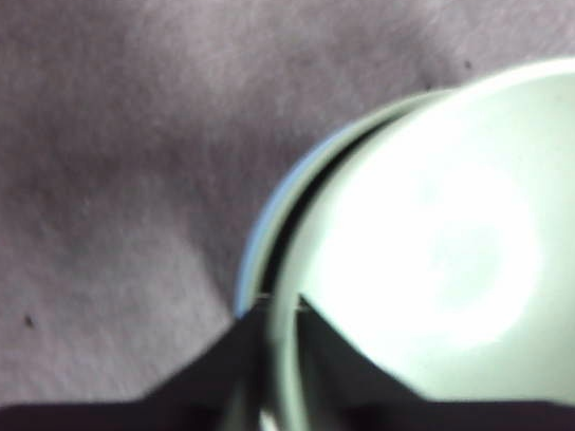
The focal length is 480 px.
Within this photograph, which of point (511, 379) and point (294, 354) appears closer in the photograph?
point (294, 354)

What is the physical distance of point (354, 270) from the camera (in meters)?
0.15

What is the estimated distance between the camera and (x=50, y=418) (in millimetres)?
55

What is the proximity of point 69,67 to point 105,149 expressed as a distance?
0.112ft

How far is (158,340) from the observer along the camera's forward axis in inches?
7.42

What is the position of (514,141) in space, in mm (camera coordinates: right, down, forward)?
(67, -22, 143)

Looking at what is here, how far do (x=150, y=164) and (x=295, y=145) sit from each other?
61 mm

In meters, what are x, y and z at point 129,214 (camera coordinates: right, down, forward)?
(-0.062, 0.000, 0.188)

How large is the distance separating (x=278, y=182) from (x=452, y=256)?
7.8 cm

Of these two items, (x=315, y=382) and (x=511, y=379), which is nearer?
(x=315, y=382)

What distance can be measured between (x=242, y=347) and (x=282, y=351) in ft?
0.06

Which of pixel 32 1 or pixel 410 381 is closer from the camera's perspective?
pixel 410 381

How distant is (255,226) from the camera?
201mm

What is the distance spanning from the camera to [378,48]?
0.717ft

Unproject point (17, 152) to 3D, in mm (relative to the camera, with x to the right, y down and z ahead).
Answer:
(-100, -23, 178)

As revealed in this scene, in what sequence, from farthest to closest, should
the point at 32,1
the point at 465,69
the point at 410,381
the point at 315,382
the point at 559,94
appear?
1. the point at 465,69
2. the point at 32,1
3. the point at 410,381
4. the point at 559,94
5. the point at 315,382

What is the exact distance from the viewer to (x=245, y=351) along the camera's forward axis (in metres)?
0.10

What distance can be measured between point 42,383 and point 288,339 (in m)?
0.11

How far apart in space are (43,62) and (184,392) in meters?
0.15

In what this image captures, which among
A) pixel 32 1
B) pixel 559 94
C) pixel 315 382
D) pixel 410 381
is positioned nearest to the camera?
pixel 315 382

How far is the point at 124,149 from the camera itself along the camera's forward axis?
0.19 m

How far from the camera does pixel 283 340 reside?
0.12 meters

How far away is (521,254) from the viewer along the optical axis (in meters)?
0.16
